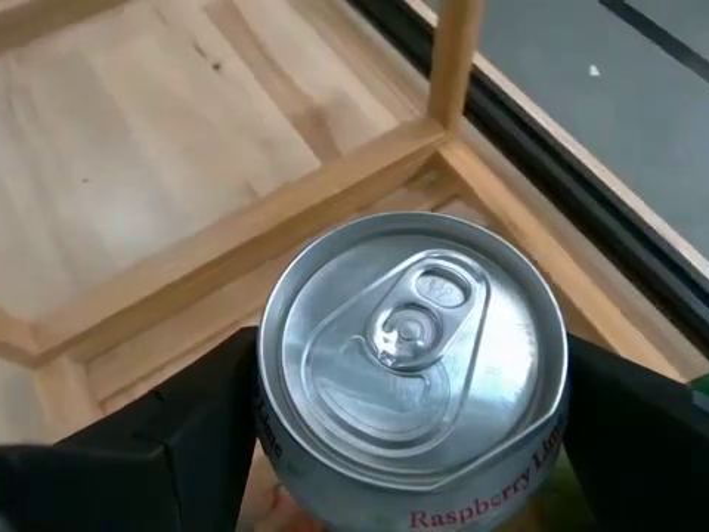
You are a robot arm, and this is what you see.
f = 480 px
**Tell me if the spot at pixel (361, 130) is farther away than the spot at pixel (340, 512). Yes or no?**
yes

**Could you check if the spot at pixel (692, 330) is closer to the camera than 4 inches? Yes or no?**
no

**What's the camera's distance to the spot at pixel (643, 31) (inches)? Round it.**
58 inches

